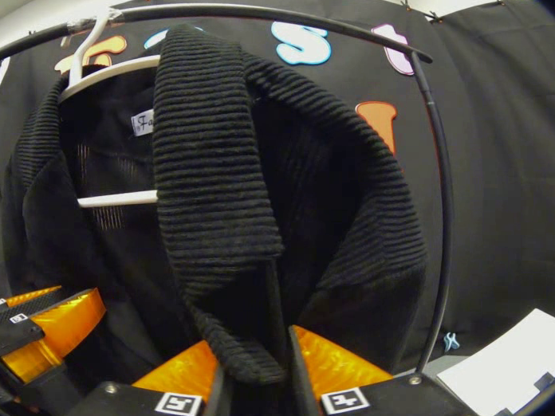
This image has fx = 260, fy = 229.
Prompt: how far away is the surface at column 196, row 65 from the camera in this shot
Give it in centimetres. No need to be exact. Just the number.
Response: 8

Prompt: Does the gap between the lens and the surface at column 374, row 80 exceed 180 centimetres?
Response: No

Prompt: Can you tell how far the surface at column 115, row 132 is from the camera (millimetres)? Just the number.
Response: 129

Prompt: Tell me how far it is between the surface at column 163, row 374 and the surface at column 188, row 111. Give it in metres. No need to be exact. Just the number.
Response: 0.11

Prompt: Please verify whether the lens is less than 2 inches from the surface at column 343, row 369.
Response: No

